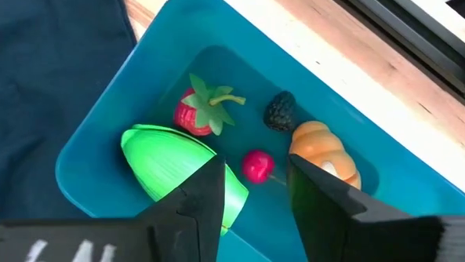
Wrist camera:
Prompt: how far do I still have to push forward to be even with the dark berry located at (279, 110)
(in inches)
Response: 2.5 inches

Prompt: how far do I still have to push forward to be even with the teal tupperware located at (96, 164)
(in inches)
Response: 1.5 inches

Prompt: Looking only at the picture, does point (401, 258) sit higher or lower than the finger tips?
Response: lower

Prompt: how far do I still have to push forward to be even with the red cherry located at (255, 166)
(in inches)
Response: 2.4 inches

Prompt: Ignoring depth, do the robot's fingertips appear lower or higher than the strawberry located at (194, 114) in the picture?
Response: lower

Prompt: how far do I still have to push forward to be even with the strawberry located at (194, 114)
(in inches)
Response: 2.1 inches

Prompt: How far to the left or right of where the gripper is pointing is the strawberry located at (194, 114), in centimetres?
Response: left by 3.5 centimetres

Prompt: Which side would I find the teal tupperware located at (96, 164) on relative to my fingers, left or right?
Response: left

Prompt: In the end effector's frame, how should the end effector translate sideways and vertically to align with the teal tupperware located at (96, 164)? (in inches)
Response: left by 3.7 inches, down by 0.9 inches

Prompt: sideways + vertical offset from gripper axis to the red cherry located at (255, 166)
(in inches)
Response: right by 0.2 inches, down by 1.5 inches

